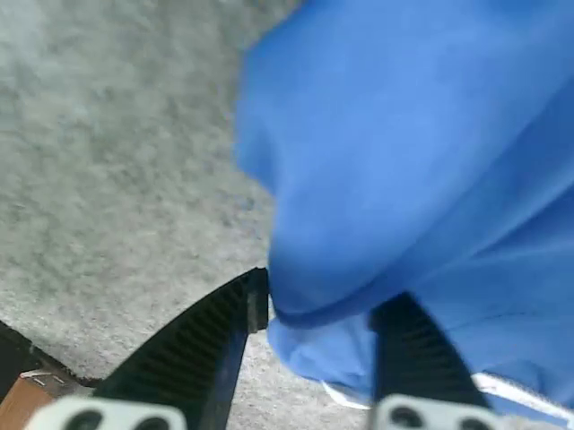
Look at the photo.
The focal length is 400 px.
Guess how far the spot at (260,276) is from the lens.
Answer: around 5.0 in
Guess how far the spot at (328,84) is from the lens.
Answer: around 3.7 in
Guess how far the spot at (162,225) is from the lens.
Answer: around 5.5 in
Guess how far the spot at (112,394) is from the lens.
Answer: around 3.2 in
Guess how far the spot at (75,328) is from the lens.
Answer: around 7.7 in
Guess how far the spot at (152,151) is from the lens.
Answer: around 4.7 in
